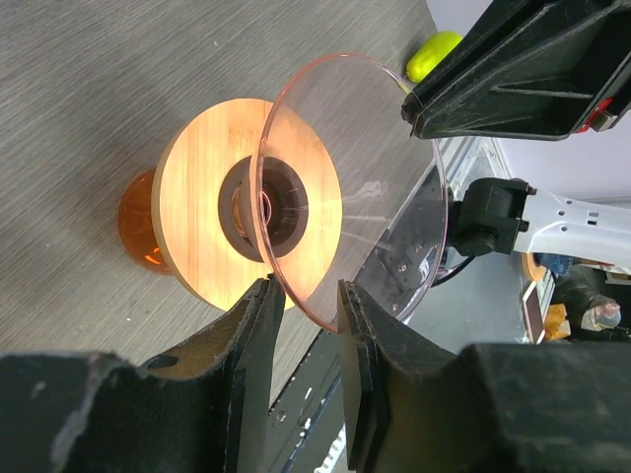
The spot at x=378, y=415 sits 6.6 centimetres from the camera.
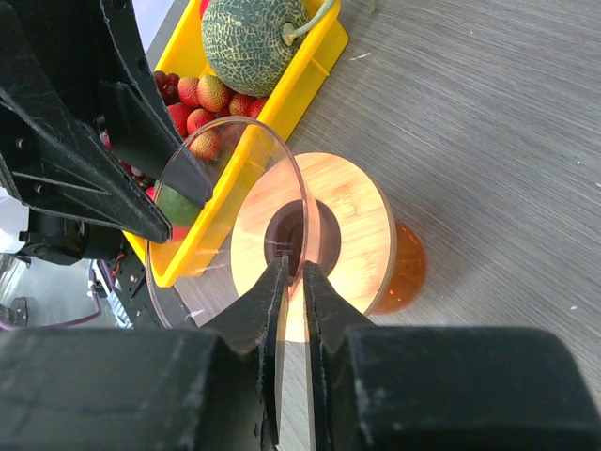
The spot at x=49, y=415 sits 3.0 centimetres from the camera.
